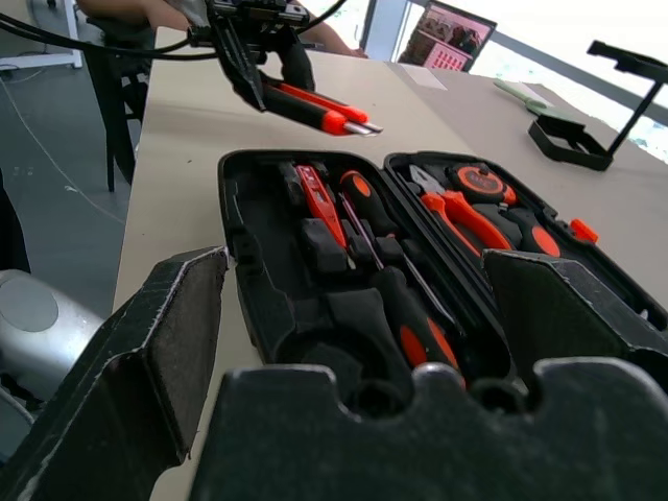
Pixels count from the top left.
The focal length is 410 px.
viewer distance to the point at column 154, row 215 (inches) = 12.0
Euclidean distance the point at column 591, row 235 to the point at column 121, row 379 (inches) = 15.6
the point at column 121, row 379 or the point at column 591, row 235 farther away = point at column 591, row 235
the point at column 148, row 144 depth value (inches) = 15.0
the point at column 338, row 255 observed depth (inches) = 10.8
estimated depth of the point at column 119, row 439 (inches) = 2.3
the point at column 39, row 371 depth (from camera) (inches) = 13.0
